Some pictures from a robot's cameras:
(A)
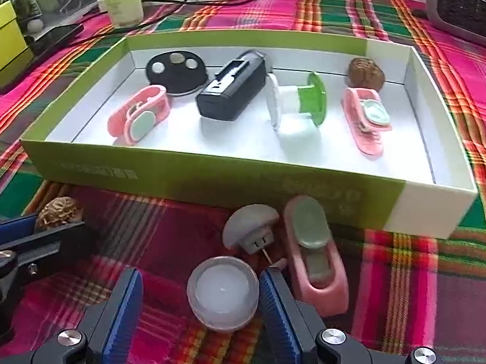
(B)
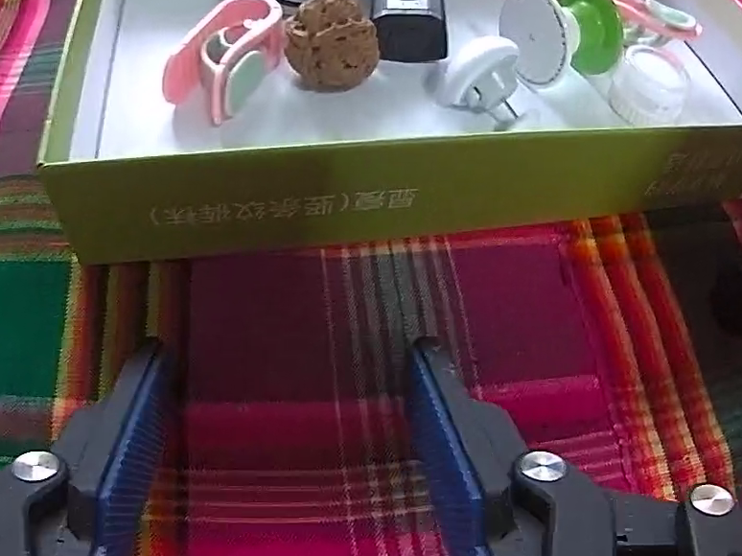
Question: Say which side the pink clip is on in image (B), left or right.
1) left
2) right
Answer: 1)

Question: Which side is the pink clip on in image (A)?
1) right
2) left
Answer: 2)

